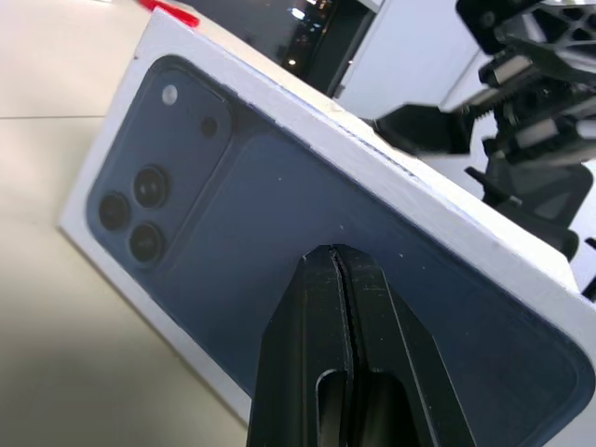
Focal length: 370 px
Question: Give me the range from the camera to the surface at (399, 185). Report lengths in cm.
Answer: roughly 10.0 cm

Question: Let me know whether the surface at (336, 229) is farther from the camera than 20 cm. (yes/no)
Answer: no

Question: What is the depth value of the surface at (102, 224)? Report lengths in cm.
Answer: roughly 14.2 cm

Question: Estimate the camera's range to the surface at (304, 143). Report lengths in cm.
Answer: roughly 10.9 cm

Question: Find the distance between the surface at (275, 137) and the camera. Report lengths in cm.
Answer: roughly 11.3 cm

